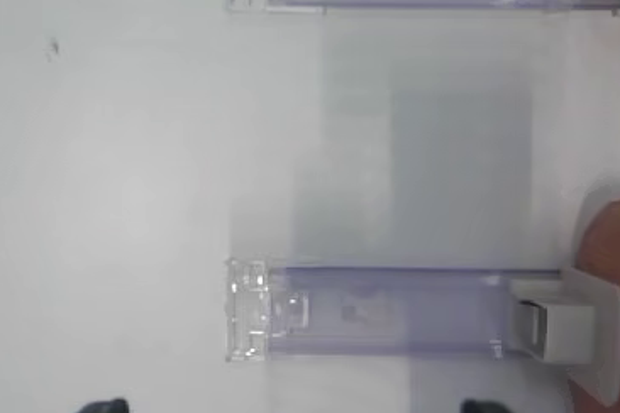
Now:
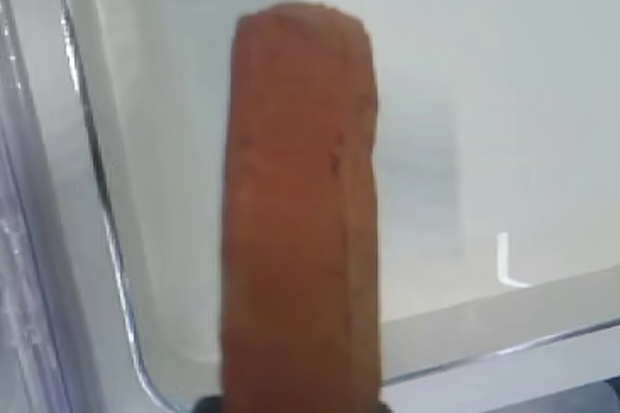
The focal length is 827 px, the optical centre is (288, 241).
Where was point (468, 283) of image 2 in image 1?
out of view
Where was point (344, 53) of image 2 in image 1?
moved
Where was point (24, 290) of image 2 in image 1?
out of view
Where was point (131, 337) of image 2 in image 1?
out of view
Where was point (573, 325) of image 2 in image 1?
out of view
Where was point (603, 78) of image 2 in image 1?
out of view
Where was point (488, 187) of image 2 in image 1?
out of view
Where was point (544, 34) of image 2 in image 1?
out of view
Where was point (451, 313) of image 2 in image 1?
out of view
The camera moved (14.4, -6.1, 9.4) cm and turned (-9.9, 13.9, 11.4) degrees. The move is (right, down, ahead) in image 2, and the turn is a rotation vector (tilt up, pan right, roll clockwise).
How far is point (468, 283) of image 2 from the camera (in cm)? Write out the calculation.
In image 1: out of view, so can't triangulate
Depth by eye ≈ 29.1 cm
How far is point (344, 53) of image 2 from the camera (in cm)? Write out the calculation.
In image 1: it moved, so can't triangulate
Depth by eye ≈ 9.6 cm
